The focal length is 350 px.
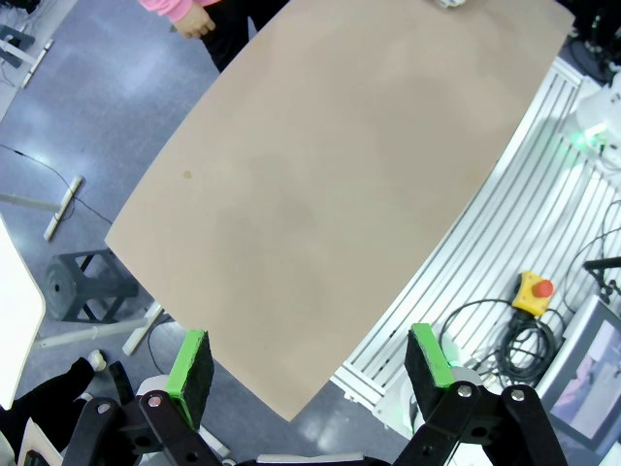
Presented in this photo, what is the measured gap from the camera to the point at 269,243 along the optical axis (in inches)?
26.74

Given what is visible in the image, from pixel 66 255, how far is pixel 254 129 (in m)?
1.306

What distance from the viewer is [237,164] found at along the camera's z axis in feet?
2.319

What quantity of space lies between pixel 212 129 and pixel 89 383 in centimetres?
191.3

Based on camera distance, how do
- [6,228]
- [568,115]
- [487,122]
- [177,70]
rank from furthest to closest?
[177,70]
[6,228]
[568,115]
[487,122]

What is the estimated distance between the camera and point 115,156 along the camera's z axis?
6.019 ft

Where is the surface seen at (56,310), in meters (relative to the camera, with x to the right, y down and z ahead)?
(-1.208, 0.336, 1.356)

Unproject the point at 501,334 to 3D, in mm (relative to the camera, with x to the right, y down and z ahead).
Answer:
(436, 216, 703)

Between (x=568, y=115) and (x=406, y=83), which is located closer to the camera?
(x=406, y=83)

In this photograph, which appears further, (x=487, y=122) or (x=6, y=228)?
(x=6, y=228)

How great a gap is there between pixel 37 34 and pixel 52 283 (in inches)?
106.28

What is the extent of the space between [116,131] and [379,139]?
1.831 meters

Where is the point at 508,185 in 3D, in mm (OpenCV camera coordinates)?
(466, -126, 730)

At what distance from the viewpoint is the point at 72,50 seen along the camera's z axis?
205.5cm

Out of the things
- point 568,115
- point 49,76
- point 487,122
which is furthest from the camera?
point 49,76

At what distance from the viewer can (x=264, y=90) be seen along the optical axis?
713 mm

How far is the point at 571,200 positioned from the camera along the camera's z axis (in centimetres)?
69.4

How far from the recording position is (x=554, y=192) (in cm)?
70.4

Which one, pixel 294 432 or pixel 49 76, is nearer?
pixel 294 432

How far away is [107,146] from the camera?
1.858 metres

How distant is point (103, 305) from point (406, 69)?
6.296 ft

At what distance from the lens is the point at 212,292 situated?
0.693 metres

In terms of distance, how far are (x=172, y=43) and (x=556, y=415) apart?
249.1 centimetres
